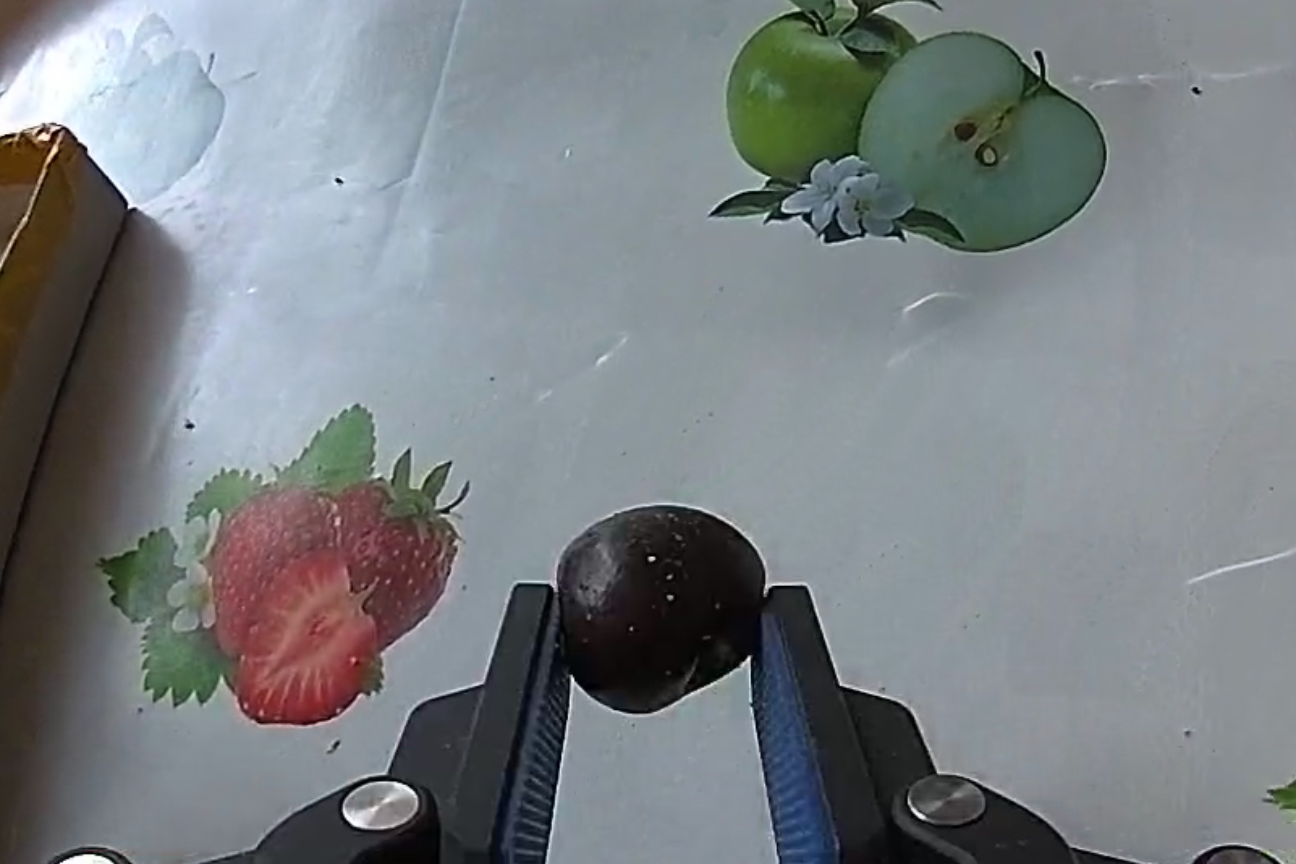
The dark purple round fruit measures 0.025 m across.
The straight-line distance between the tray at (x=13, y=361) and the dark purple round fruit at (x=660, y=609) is 0.199 m.
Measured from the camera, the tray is 0.218 m away.
